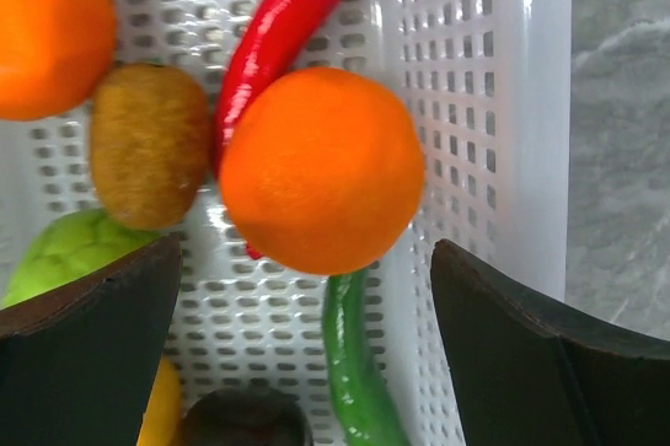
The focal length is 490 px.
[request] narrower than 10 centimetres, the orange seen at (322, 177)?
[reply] yes
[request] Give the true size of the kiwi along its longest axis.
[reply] 6.6 centimetres
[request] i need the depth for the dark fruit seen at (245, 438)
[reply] 21.3 centimetres
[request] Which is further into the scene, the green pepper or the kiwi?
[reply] the green pepper
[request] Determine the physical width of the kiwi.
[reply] 4.7 centimetres
